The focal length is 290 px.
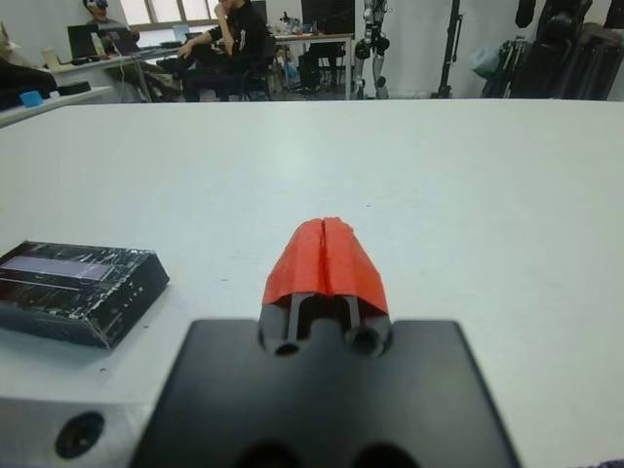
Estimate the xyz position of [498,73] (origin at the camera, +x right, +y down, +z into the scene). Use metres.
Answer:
(1.436, -1.452, 2.334)

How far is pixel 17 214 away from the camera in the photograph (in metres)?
0.29

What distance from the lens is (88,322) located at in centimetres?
14.2

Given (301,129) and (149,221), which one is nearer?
(149,221)

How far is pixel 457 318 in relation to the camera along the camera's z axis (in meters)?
0.16

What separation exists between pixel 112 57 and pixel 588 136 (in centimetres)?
312.6

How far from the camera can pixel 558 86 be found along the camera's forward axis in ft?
5.30

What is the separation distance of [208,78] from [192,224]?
8.357ft

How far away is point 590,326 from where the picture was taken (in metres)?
0.15

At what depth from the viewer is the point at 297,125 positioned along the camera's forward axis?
50.5cm

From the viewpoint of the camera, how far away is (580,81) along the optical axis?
200.4 cm

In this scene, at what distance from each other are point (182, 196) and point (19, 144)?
0.48 m

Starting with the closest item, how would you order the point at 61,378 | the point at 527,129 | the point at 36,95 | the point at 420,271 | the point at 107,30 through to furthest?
the point at 61,378, the point at 420,271, the point at 527,129, the point at 36,95, the point at 107,30

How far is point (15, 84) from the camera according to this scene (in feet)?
2.72

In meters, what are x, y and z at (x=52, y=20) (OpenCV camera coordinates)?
(-2.029, -1.747, 2.067)

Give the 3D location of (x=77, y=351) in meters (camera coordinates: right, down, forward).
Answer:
(-0.131, 0.053, 0.154)

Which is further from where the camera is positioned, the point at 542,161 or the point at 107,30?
the point at 107,30

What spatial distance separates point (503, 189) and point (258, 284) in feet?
0.81

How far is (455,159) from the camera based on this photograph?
345 millimetres

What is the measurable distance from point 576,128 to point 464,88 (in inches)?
115.80

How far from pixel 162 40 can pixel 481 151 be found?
157.94 inches

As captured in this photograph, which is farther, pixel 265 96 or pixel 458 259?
pixel 265 96

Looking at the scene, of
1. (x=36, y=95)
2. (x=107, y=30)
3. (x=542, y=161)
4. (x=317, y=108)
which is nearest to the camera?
(x=542, y=161)
